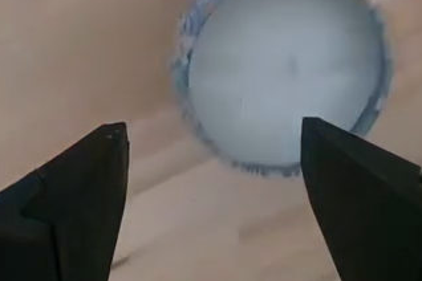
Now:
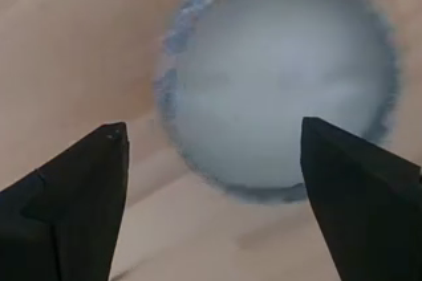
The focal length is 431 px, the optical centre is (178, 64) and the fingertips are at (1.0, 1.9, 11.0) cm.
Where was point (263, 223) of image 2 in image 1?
[266, 213]
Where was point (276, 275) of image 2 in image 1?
[274, 264]
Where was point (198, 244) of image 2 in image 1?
[199, 233]
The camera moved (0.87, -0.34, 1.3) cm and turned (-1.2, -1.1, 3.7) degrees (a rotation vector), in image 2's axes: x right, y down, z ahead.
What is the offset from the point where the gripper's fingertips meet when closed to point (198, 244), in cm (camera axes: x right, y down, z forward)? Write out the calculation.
Same point in image 1: (199, 233)
Lens distortion: small
With the camera's turn undone = (199, 233) rotated by (1.2, 1.1, -3.7) degrees = (218, 221)
Parallax in y = 221 − 244 = -23 px
Pixels from centre = 221 − 64 = 157 px
Depth = (focal length × move down − pixels from centre × move ahead) ÷ parallax = (431 × (-0.34) − 157 × 1.3) ÷ (-23) = (-146.54 − 204.1) ÷ (-23) = -350.64 ÷ (-23) = 15.2 cm
Right of the camera = (x − centre x) × depth ÷ focal length = (198 − 178) × 15.2 ÷ 431 = 0.7 cm
Down from the camera = (y − centre y) × depth ÷ focal length = (244 − 64) × 15.2 ÷ 431 = 6.3 cm
Offset = (right, down, depth) − fingertips = (0.7, 6.3, 15.2) − (1.0, 1.9, 11.0) = (-0.3, 4.4, 4.2) cm
If I closed now, would that point be between the fingertips? no
